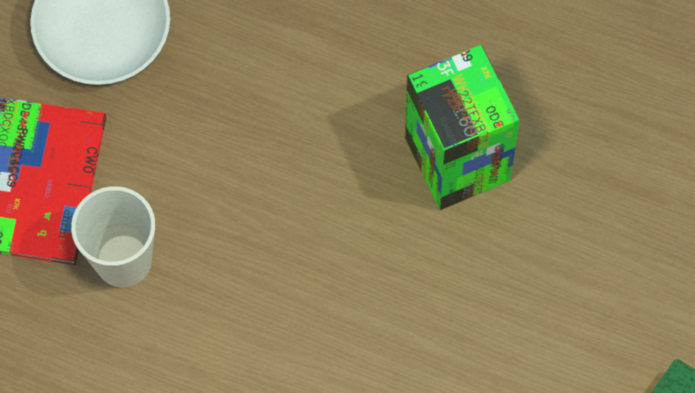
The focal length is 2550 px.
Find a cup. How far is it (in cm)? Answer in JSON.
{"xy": [115, 234], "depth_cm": 207.2}
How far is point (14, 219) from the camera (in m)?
2.076
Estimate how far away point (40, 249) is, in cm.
206.7
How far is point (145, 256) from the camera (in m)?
2.005
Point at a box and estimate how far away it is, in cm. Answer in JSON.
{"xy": [461, 127], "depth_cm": 196.2}
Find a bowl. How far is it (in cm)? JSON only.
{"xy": [99, 37], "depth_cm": 213.6}
